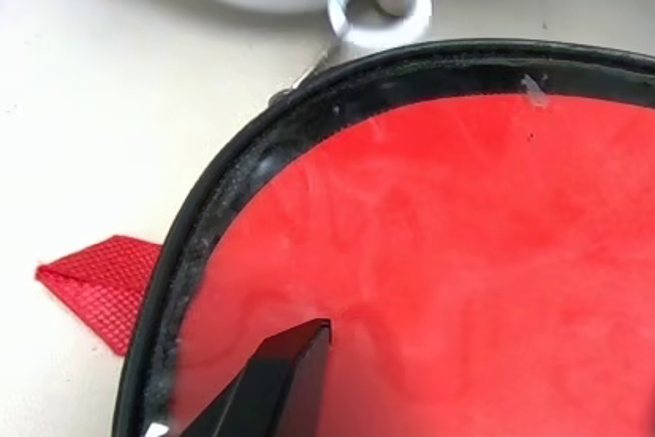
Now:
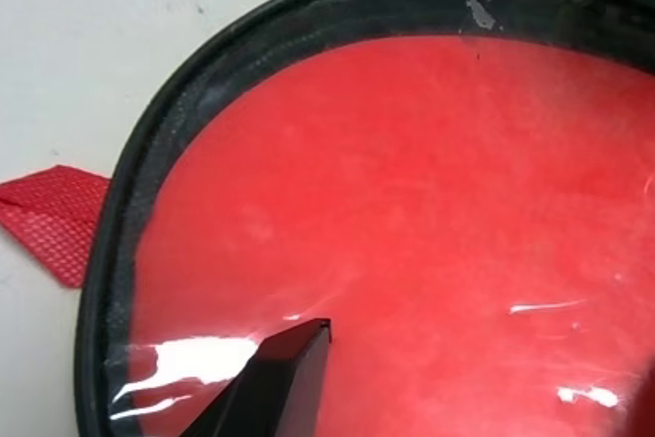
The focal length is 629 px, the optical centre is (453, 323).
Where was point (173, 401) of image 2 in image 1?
out of view
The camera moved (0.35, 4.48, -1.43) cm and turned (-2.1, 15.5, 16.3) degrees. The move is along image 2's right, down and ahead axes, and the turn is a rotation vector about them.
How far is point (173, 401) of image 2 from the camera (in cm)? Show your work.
Match in image 1: out of view, so can't triangulate
Estimated depth ≈ 12.9 cm
